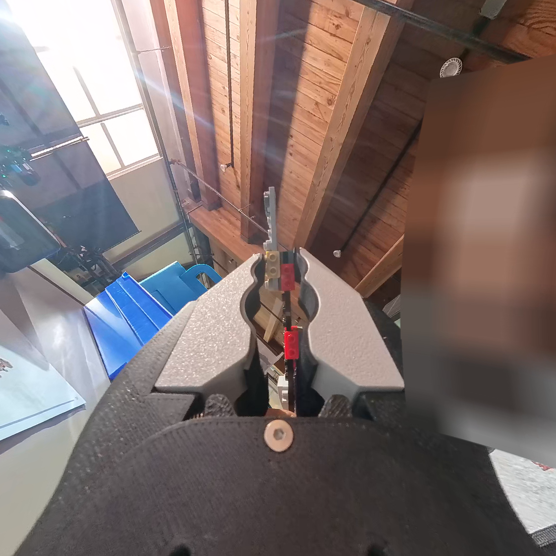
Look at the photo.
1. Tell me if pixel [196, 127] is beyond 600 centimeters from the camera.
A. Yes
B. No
B. No
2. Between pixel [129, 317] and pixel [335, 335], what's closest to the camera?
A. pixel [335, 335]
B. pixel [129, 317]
A. pixel [335, 335]
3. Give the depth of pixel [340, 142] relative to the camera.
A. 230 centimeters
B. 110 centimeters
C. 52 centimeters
A. 230 centimeters
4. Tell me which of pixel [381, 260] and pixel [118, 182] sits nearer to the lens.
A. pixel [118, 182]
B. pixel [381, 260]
B. pixel [381, 260]
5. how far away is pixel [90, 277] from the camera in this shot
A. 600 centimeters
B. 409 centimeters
B. 409 centimeters
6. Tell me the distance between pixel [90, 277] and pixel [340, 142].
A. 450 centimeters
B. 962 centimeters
A. 450 centimeters
